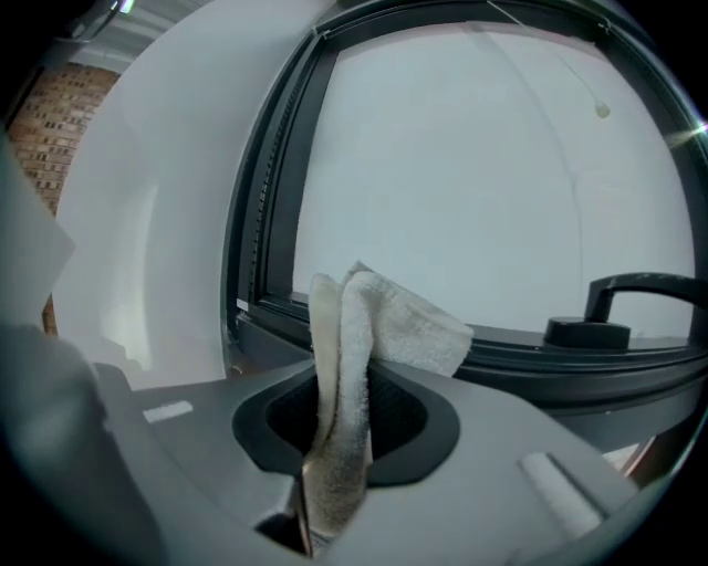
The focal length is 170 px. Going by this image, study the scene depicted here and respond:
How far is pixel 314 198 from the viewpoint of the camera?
0.840ft

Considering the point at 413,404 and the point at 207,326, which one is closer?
the point at 413,404

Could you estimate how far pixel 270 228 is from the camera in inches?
9.04

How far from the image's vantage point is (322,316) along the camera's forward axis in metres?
0.095

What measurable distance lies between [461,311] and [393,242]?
112 mm

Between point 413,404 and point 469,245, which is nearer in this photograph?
point 413,404

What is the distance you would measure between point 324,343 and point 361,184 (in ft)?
0.698

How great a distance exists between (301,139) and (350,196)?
0.160 metres

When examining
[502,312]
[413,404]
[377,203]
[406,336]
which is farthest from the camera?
[377,203]

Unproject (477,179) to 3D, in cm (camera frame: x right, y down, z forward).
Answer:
(13.9, -11.3, 14.6)

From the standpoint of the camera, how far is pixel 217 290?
0.232m

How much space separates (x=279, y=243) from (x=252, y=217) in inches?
2.22

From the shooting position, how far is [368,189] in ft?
0.692

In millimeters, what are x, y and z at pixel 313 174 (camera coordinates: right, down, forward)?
(-70, -184, 258)

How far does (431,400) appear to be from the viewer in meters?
0.057

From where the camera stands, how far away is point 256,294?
0.221 m

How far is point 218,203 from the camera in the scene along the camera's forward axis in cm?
21.5

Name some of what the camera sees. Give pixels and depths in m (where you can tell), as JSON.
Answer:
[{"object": "cloth", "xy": [382, 322], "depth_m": 0.100}, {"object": "handle", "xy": [599, 301]}]
